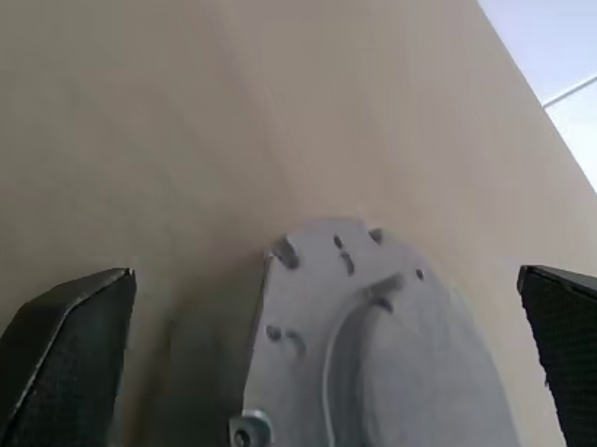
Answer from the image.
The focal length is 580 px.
Say how much deeper pixel (x=188, y=245) sits than the lid @ (x=408, y=422). Use a full sentence.
Answer:
How much farther pixel (x=188, y=245) is than the lid @ (x=408, y=422) from the camera: 0.8 in.
Please give distance of the lid @ (x=408, y=422) from pixel (x=50, y=305). Use a full sentence.
Answer:
The Euclidean distance from the lid @ (x=408, y=422) to pixel (x=50, y=305) measures 2.8 in.
Estimate the distance between the camera and pixel (x=363, y=306). Use a full sentence.
Answer:
Along the camera's viewing axis, pixel (x=363, y=306) is 4.7 in out.
What's nearer the camera in this picture, pixel (x=48, y=226) or pixel (x=181, y=214)? Use a full sentence.
Answer:
Looking at pixel (x=48, y=226) and pixel (x=181, y=214), what sits nearer the lens is pixel (x=48, y=226).
Which is further into the scene, pixel (x=303, y=200) or pixel (x=50, y=305)? Use a full sentence.
Answer:
Between pixel (x=303, y=200) and pixel (x=50, y=305), the object deeper in the scene is pixel (x=303, y=200).
distance camera pixel (x=299, y=168)
Use a full sentence.
Answer:
The camera is separated from pixel (x=299, y=168) by 7.1 in.
Let me check the distance from pixel (x=181, y=214) to pixel (x=303, y=200). Use a full sentence.
Answer:
Measured point to point, pixel (x=181, y=214) and pixel (x=303, y=200) are 2.0 in apart.
